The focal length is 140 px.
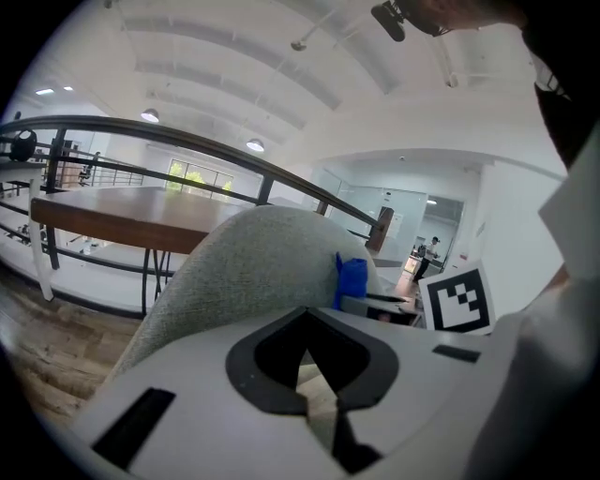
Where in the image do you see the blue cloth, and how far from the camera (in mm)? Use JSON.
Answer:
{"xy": [352, 278], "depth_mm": 203}

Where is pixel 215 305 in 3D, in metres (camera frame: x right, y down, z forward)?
(-0.075, 0.056, 0.105)

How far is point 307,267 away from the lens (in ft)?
0.583

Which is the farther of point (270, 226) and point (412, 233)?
point (412, 233)

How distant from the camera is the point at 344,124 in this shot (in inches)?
99.55

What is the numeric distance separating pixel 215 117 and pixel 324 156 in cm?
434.5

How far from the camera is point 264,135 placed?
452.8 cm

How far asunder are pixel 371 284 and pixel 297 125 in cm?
512.9

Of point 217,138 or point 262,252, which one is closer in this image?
point 262,252

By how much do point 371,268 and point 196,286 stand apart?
0.827ft

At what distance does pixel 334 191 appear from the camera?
4.435 metres

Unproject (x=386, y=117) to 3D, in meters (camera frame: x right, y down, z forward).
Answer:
(1.418, -2.060, 1.752)

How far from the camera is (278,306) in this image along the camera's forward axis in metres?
0.149

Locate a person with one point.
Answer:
[430,252]

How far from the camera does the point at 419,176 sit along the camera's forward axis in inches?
112.49

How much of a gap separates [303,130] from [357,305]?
510.7cm

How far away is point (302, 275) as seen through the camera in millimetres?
172

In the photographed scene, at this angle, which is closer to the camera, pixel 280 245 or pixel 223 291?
pixel 223 291

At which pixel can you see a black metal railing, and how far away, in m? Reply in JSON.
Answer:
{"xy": [187, 141], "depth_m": 0.483}

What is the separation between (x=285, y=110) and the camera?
128.86 inches
